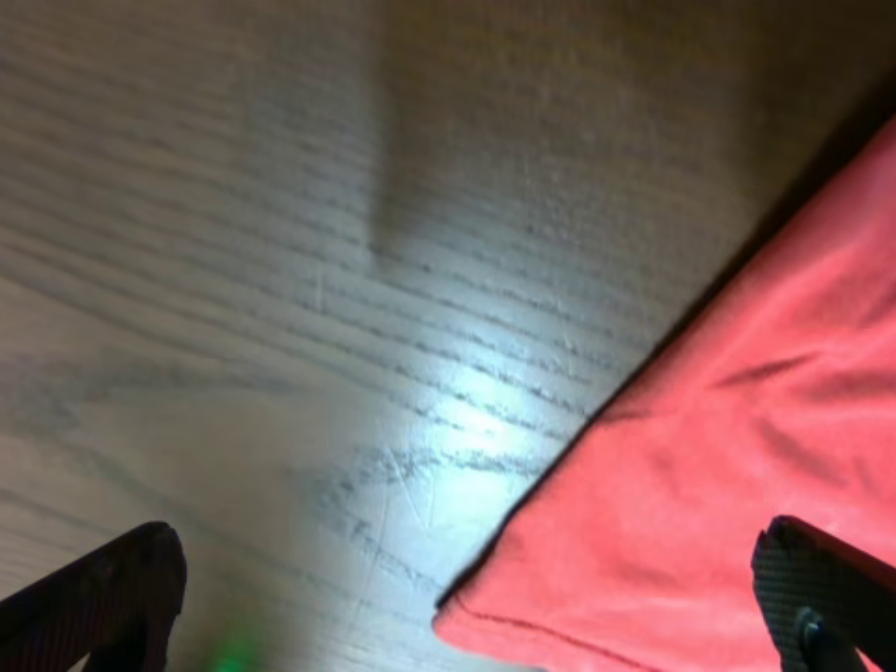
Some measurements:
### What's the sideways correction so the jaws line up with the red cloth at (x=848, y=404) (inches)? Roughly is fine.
4 inches right

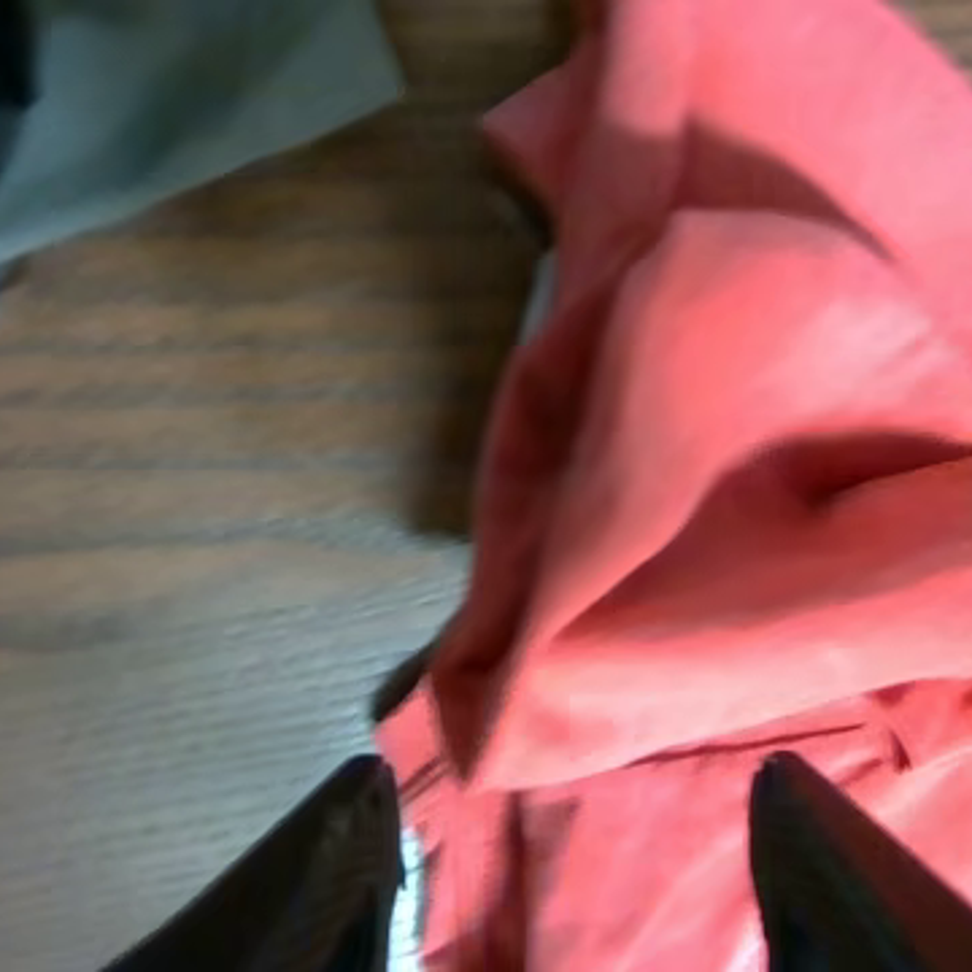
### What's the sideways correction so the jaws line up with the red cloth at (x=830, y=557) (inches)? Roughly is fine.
2 inches right

